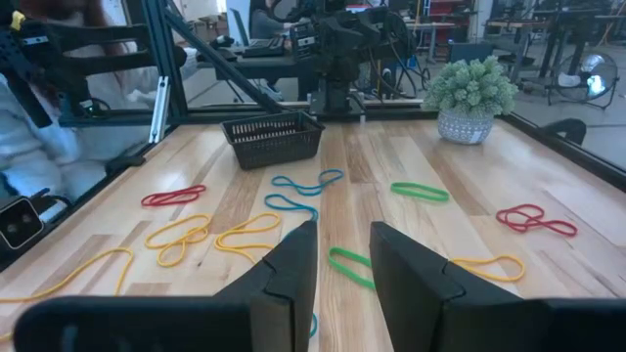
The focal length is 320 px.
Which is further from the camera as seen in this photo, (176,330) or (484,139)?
(484,139)

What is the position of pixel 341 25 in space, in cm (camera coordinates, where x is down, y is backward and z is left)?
(-26.0, -53.9, -4.6)

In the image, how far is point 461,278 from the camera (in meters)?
0.066

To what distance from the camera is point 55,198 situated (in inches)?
15.65

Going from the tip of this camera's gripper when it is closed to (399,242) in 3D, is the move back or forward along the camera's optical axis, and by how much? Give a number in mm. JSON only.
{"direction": "back", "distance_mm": 23}

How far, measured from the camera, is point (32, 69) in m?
0.633

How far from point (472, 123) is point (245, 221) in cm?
41.2

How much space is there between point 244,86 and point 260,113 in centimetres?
7.2

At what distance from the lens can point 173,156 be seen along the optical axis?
0.562m

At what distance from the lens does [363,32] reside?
0.516 meters

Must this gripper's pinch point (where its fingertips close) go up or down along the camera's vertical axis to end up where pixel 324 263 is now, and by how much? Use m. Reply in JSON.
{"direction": "down", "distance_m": 0.066}

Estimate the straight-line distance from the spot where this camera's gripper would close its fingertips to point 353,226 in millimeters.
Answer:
264

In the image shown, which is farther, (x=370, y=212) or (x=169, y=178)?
(x=169, y=178)

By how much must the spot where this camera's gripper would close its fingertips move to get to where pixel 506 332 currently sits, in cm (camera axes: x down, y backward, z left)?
(0.2, 6.7, -1.5)

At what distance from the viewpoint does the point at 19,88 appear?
610 mm

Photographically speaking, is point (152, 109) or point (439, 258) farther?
point (152, 109)

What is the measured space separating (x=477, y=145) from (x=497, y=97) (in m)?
0.095

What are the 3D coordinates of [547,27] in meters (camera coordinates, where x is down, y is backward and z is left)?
(-1.758, -3.662, -2.708)

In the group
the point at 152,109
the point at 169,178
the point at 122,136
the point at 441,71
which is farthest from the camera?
the point at 152,109

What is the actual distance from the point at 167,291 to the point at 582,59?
15.225ft

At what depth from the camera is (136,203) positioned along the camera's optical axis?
1.391 feet

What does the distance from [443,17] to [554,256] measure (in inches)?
188.85

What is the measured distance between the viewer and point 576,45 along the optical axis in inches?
139.14

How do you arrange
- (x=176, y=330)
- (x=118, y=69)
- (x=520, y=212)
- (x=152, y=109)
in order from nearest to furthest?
(x=176, y=330), (x=520, y=212), (x=118, y=69), (x=152, y=109)

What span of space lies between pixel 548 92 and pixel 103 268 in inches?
178.34

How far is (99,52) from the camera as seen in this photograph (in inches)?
28.93

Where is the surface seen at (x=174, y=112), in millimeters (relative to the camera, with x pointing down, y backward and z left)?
(-147, -705, 313)
